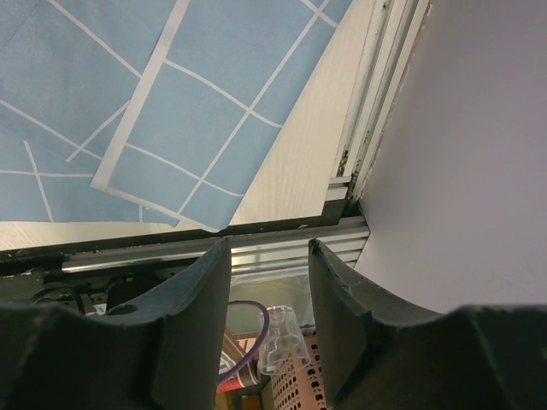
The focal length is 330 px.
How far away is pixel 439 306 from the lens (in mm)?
331

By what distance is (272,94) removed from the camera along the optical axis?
0.268 m

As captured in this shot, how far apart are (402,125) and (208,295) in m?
0.324

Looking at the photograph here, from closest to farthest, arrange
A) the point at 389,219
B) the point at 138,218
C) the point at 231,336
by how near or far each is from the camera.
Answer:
the point at 138,218 < the point at 389,219 < the point at 231,336

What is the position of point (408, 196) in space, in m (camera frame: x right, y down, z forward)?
(0.147, -0.011, 0.360)

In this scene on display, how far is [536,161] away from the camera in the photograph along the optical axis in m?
0.217

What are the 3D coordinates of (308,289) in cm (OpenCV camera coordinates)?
(5.7, 13.7, 54.7)

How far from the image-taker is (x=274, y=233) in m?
0.439

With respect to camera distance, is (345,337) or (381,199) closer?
(345,337)

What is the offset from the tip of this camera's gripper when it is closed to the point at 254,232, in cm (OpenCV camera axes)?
(-2.3, 1.8, 28.4)

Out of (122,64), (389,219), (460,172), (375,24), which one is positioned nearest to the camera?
(122,64)

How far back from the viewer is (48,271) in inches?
15.25

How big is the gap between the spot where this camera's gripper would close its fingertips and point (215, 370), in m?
0.059

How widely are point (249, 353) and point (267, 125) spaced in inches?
10.86

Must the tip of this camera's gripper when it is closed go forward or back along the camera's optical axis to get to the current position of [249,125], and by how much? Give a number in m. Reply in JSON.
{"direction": "forward", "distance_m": 0.138}

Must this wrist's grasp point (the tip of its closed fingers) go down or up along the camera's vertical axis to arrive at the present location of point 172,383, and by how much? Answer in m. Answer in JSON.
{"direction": "down", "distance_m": 0.018}

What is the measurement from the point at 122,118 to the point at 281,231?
0.246 metres

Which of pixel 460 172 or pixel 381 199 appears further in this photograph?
pixel 381 199

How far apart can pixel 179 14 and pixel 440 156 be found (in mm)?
245

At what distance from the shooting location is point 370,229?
45.4 centimetres

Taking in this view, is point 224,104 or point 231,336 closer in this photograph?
point 224,104

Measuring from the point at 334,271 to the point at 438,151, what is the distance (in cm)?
25.4

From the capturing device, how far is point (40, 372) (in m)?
0.031

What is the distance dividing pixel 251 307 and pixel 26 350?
545 mm

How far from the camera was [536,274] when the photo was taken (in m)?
0.224

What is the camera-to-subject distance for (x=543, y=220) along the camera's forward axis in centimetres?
21.6

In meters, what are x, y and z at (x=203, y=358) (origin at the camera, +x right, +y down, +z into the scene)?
(-0.018, 0.039, 0.085)
